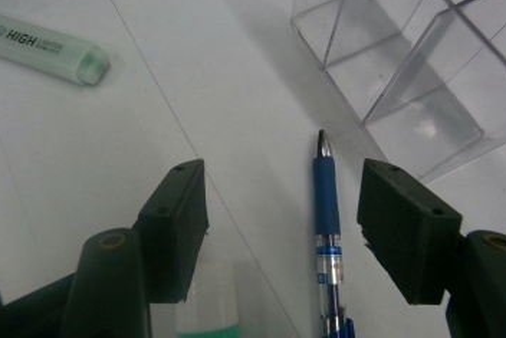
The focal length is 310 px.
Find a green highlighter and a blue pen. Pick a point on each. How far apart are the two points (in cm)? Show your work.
Green highlighter: at (29, 40), depth: about 17.8 cm
Blue pen: at (325, 209), depth: about 14.9 cm
Difference across the image: about 18.8 cm
Depth difference = 17.8 - 14.9 = 2.9 cm
Distance = sqrt(difference across the image^2 + depth difference^2) = sqrt(18.8^2 + 2.9^2) = 19.0 cm
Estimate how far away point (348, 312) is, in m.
0.144
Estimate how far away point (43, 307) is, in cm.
5.9
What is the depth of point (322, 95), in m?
0.179
